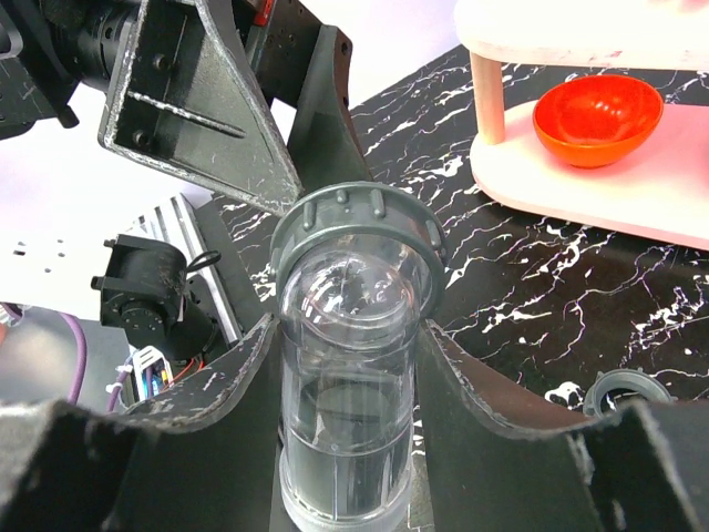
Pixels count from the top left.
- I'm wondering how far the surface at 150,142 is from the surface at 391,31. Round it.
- 0.62 metres.
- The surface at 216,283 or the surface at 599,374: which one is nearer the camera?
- The surface at 599,374.
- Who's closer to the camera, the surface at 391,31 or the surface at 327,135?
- The surface at 327,135.
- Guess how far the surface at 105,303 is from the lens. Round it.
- 0.38 metres.
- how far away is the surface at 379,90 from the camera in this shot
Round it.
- 0.72 metres.
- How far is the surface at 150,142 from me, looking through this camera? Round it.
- 0.18 metres.
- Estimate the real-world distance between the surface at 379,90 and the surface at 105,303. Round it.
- 0.54 metres.
